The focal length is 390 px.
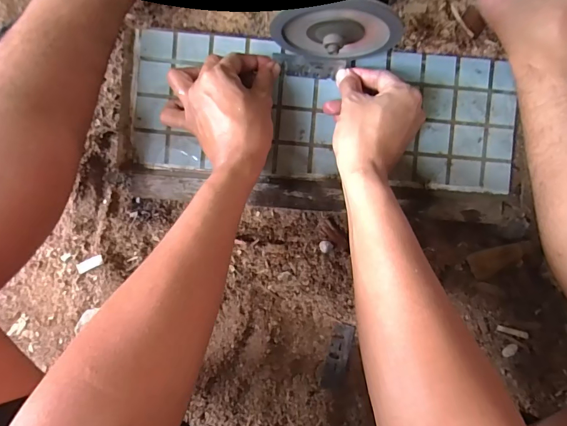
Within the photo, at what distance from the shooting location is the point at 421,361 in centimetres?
26.5

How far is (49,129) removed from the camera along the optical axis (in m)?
0.342

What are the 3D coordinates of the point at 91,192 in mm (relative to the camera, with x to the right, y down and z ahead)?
(-232, -24, 466)

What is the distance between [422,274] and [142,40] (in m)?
0.382

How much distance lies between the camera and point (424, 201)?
18.04 inches

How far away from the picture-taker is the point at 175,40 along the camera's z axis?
1.422 ft

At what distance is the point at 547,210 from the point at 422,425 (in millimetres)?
264

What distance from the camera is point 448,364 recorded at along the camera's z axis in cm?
26.0

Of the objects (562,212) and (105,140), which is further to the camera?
(105,140)

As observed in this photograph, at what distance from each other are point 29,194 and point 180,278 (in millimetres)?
169

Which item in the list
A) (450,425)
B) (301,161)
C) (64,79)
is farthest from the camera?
(301,161)

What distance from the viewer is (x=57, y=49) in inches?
14.02

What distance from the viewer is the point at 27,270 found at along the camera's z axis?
18.66 inches

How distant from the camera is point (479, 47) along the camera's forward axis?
1.564ft

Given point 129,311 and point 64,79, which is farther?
point 64,79

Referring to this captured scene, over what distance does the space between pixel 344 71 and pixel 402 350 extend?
11.75 inches

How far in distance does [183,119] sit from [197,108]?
3.8 cm

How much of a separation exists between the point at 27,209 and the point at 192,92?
7.18 inches

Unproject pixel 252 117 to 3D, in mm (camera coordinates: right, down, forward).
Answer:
(-29, -91, 365)

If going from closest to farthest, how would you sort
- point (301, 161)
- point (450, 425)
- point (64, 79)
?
1. point (450, 425)
2. point (64, 79)
3. point (301, 161)

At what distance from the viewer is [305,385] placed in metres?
0.491

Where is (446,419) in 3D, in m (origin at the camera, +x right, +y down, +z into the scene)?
(0.103, 0.131, 0.245)

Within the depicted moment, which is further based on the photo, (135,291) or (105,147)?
(105,147)
